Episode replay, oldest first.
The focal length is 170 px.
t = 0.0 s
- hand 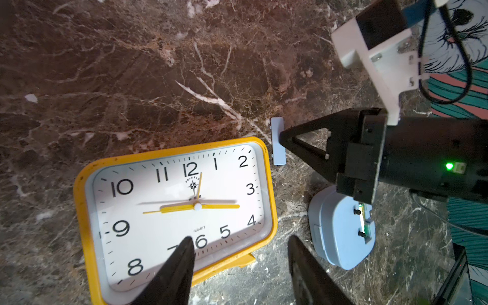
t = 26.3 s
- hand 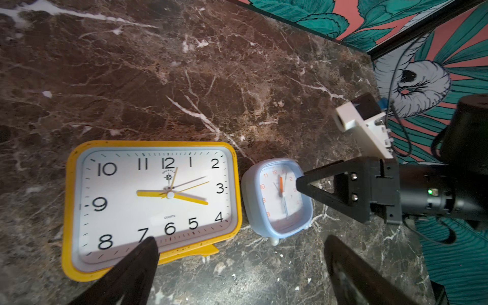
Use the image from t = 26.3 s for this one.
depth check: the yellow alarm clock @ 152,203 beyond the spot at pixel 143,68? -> no
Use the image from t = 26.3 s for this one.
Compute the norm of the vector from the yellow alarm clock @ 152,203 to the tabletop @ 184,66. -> about 6.7 in
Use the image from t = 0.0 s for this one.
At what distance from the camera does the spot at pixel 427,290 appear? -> about 16.0 in
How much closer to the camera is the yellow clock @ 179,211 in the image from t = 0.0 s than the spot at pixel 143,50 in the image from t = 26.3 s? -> 2.7 in
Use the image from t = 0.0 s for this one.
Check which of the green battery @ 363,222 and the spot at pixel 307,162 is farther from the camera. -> the green battery @ 363,222
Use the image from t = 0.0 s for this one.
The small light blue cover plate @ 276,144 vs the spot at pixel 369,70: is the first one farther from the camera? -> yes
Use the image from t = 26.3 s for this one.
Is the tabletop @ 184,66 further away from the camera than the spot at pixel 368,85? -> no
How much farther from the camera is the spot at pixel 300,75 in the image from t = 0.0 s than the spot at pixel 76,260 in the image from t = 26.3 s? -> 5.0 in
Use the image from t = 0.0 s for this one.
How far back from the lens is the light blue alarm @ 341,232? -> about 8.4 in
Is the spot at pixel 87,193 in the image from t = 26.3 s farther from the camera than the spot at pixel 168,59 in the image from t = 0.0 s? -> no
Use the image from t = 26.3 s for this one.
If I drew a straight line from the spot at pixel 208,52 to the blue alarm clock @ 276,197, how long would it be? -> about 8.6 in
